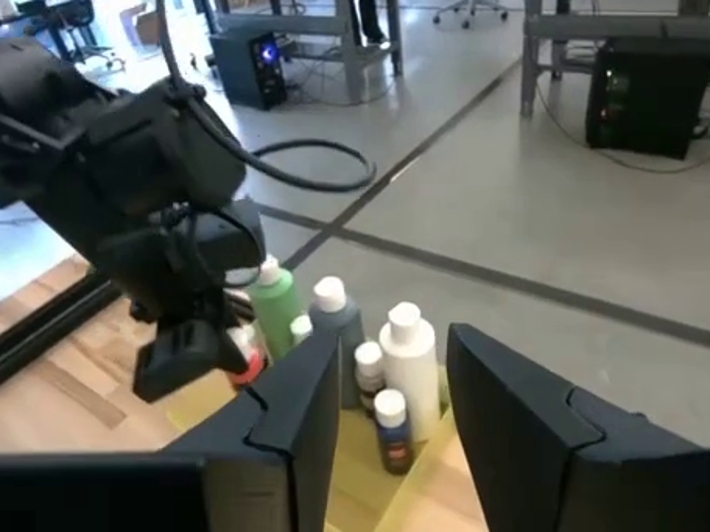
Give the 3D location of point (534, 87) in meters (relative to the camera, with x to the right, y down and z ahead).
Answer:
(1.013, -1.005, 2.837)

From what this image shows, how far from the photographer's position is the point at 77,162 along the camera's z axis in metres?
0.29

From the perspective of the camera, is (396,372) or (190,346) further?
(396,372)

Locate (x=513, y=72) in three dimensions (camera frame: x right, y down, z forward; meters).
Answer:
(1.099, -1.349, 3.505)

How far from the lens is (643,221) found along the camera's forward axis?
2.08 meters

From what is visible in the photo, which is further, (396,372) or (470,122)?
(470,122)

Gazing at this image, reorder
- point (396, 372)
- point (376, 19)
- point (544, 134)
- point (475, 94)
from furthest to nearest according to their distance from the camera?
point (376, 19) → point (475, 94) → point (544, 134) → point (396, 372)

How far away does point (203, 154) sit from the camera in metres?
0.29

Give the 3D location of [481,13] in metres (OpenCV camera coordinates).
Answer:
(1.181, -2.356, 4.678)

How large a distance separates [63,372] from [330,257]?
1.55 metres

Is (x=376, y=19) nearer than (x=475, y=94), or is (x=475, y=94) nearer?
(x=475, y=94)

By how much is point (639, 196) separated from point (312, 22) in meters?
2.25

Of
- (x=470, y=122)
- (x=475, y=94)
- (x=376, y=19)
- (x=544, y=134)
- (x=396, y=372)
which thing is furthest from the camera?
(x=376, y=19)

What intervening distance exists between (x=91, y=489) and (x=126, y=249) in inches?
12.54

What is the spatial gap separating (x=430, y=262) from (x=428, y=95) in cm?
177.4

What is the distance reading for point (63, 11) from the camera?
13.783ft

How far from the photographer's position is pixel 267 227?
2.44 m

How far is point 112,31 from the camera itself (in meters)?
4.83

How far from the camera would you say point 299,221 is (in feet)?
8.01

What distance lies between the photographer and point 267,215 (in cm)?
252.3

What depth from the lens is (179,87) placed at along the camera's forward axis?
281mm

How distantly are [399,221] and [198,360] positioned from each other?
204.9 centimetres

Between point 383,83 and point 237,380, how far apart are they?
3.54m
